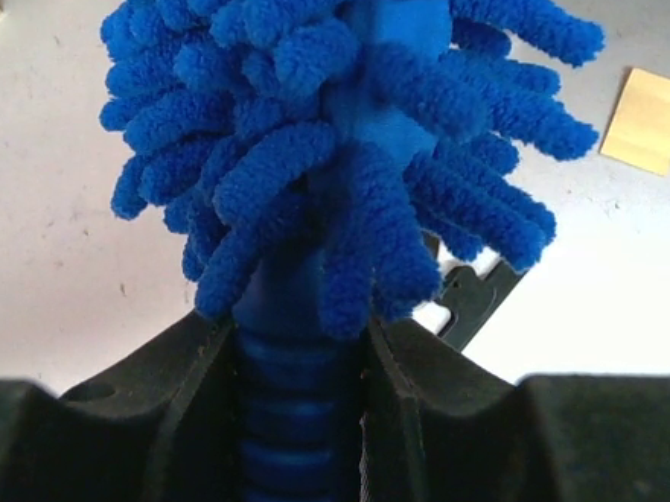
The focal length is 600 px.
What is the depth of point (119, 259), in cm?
50.7
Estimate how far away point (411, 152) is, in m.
0.090
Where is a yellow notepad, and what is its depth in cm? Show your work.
Location: (655, 102)
Endpoints: (632, 165), (665, 78)
Span in the image = sqrt((665 - 632)^2 + (165 - 78)^2) = 93 px
Actual span: about 7.6 cm
Distance = focal length * actual span / span in the image = 600 * 7.6 / 93 = 49.0 cm
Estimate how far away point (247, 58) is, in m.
0.088
